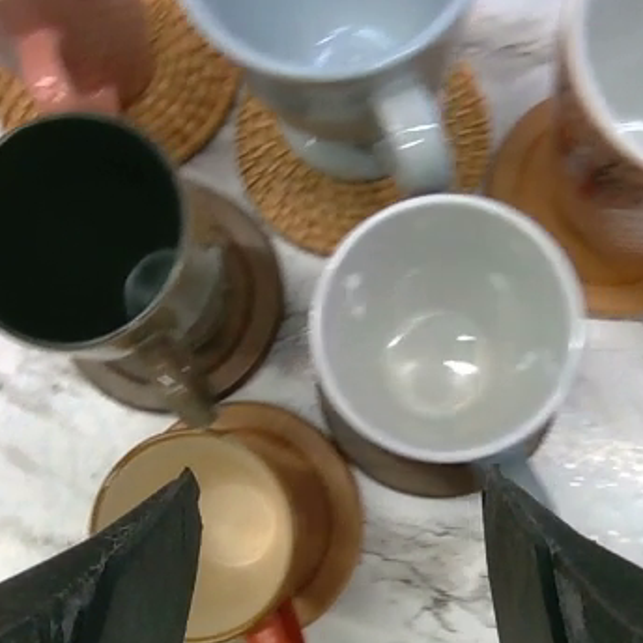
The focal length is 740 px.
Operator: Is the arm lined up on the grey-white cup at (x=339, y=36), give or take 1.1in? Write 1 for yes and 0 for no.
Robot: 1
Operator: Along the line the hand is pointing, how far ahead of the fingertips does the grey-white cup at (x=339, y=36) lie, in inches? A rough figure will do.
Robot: Approximately 7in
